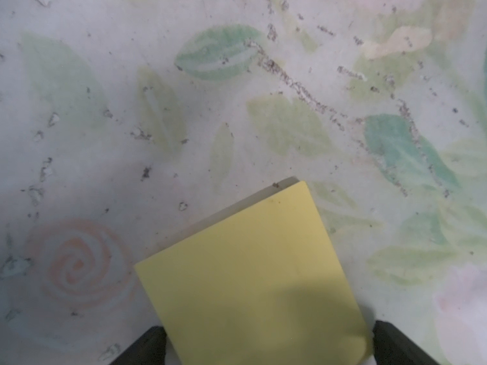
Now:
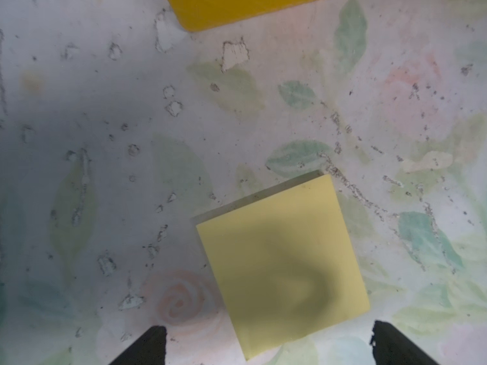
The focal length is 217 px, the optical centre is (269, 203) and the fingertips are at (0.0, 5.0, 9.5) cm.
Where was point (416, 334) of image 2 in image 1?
[402, 285]
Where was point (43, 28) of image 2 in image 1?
out of view
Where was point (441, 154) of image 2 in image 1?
[415, 30]
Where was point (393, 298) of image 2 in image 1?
[366, 237]
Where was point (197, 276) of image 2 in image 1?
[98, 225]
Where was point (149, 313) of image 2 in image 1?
[39, 281]
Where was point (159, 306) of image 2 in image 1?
[52, 270]
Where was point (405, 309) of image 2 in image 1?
[384, 251]
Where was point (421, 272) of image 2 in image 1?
[401, 197]
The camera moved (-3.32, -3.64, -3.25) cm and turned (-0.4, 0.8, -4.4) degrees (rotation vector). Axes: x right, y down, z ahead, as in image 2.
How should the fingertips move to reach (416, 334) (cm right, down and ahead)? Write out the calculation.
In image 1: (402, 285)
Lens distortion: small, but non-square pixels can throw off triangulation
Depth: about 13.1 cm
Right of the camera: about 8.9 cm
Down from the camera: about 7.4 cm
From the fingertips = (right, down, depth) - fingertips = (8.9, 7.4, 13.1) - (0.0, 5.0, 9.5) = (8.9, 2.4, 3.6) cm
Is that point where the fingertips would close? no
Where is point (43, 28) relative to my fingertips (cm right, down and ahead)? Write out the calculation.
In image 1: out of view, so can't triangulate
Depth: about 11.1 cm
Right of the camera: about -11.5 cm
Down from the camera: about -8.5 cm
From the fingertips = (right, down, depth) - fingertips = (-11.5, -8.5, 11.1) - (0.0, 5.0, 9.5) = (-11.5, -13.5, 1.6) cm
Is that point where the fingertips would close? no
